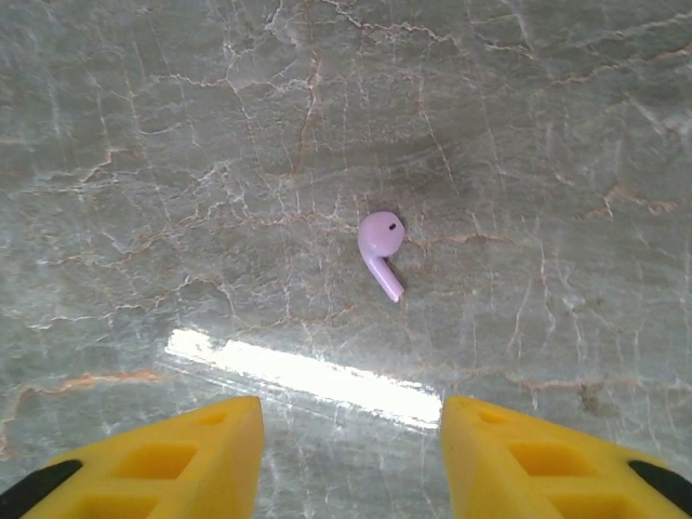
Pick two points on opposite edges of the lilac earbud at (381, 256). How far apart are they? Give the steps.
Physical span ≈ 2.7 cm
Edges: (381, 212), (381, 285)
Span in the image = 285 − 212 = 73 px
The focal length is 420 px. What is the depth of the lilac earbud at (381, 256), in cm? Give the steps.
Depth = focal length × physical span ÷ span in the image = 420 × 2.7 ÷ 73 = 15.5 cm
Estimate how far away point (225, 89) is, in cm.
15.6
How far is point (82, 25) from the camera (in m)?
0.161
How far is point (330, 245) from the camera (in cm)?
16.0
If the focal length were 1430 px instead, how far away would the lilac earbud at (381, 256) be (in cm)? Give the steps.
Depth = focal length × physical span ÷ span in the image = 1430 × 2.7 ÷ 73 = 52.9 cm
